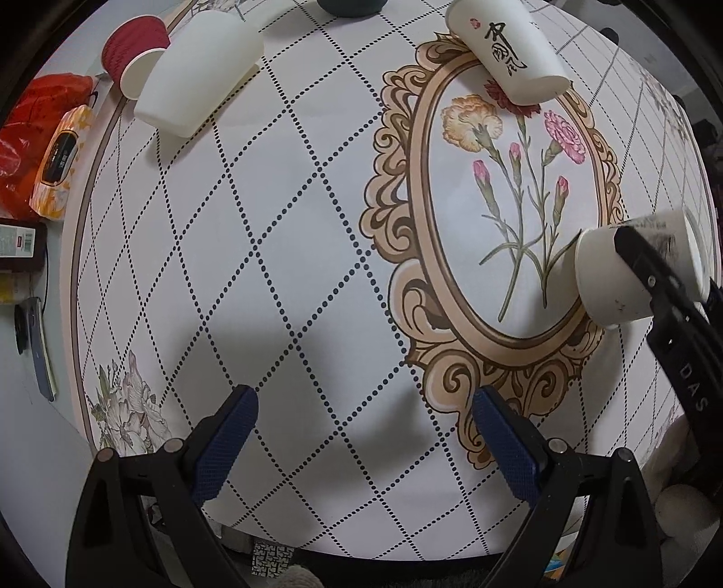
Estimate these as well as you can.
What's the z-distance of the spot at pixel 251,112 from the camera?
A. 155 millimetres B. 220 millimetres C. 110 millimetres D. 312 millimetres
Answer:
A
What's the camera's distance to the spot at pixel 538,366?
A. 16 millimetres B. 34 millimetres C. 160 millimetres D. 74 millimetres
Answer:
C
How far is the spot at pixel 258,352 located from the spot at pixel 213,333?
A. 20 millimetres B. 36 millimetres
Answer:
B
Is the spot at pixel 213,333 less than 100 millimetres from the camera?
A. No B. Yes
Answer:
A
